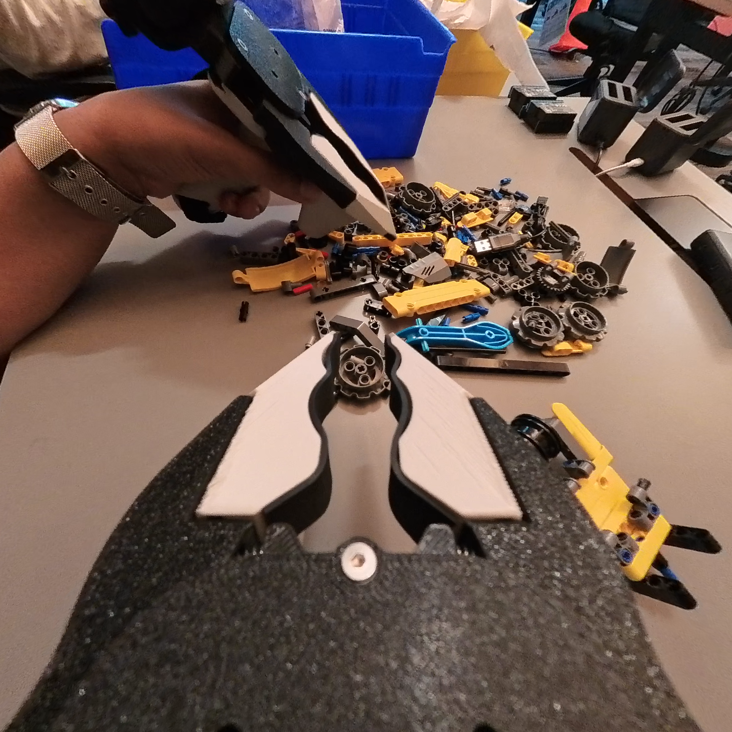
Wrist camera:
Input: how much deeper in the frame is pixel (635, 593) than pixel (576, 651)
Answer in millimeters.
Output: about 123 millimeters
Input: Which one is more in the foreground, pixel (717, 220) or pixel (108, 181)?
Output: pixel (108, 181)
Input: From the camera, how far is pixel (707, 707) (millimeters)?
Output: about 145 millimeters
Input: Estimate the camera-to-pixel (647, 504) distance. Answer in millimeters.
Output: about 162 millimeters
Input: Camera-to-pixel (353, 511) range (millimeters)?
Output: about 173 millimeters
